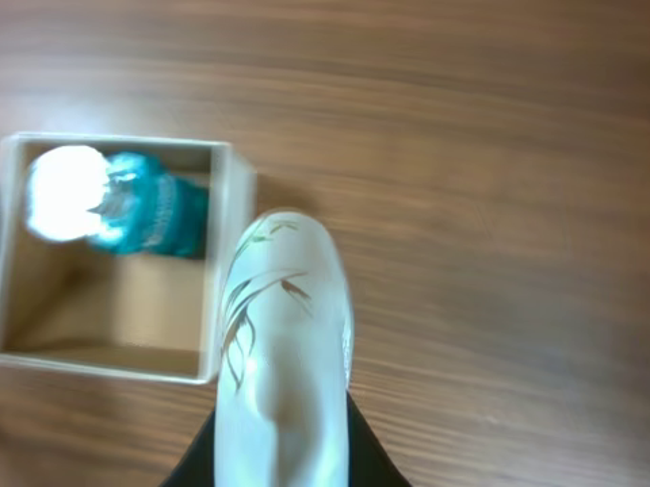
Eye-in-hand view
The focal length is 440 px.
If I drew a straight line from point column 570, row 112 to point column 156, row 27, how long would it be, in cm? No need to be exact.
42
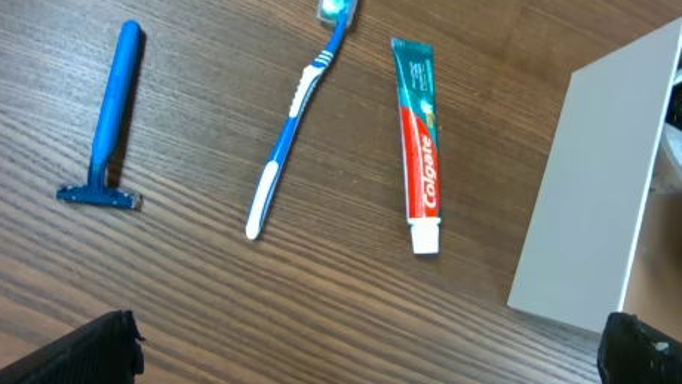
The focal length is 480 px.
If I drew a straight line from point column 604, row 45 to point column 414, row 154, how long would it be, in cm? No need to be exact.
19
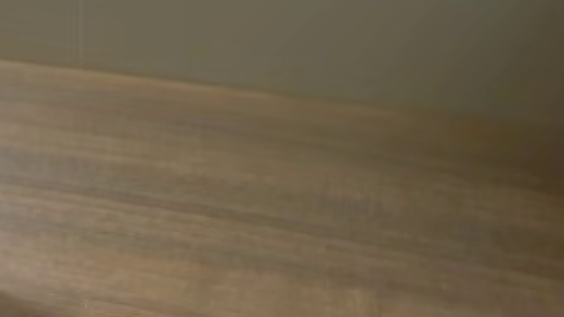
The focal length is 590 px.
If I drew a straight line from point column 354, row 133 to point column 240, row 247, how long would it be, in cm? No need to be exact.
21
